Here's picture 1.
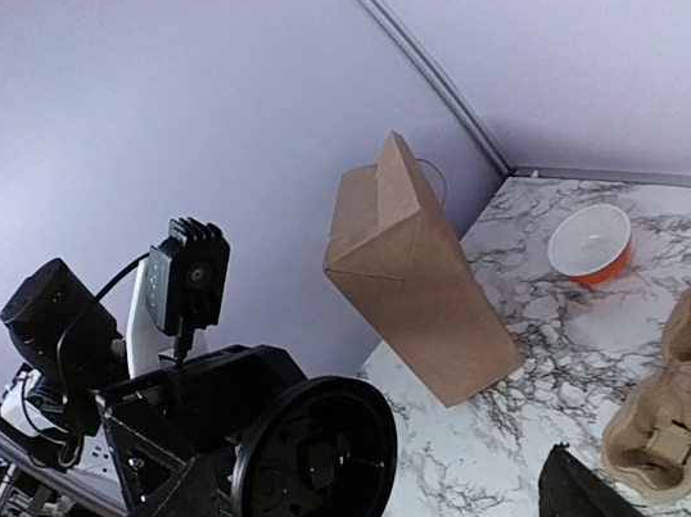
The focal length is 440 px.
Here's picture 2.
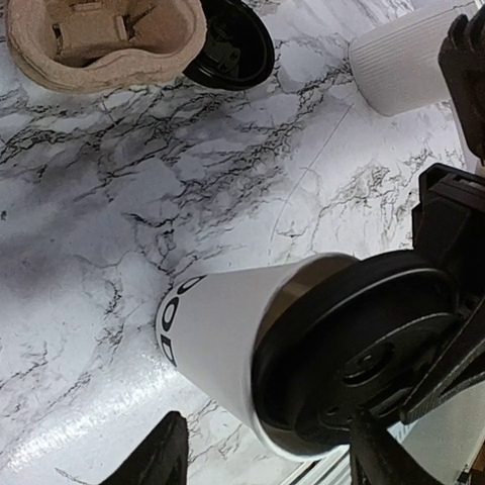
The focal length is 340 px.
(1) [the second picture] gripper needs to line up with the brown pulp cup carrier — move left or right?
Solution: left
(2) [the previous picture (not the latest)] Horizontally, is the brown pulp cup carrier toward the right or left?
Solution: right
